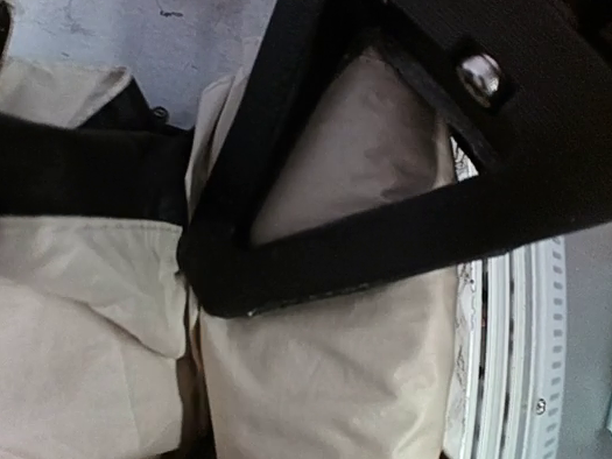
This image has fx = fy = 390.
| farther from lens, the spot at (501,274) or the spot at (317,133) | spot at (501,274) |
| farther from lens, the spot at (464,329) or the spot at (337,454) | spot at (464,329) |
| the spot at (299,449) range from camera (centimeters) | 6.5 |
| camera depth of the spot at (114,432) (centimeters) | 7.1 |
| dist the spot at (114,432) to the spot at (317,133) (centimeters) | 7.5 |
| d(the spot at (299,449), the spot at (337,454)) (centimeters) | 0.7 |
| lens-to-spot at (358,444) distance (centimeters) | 6.3 |
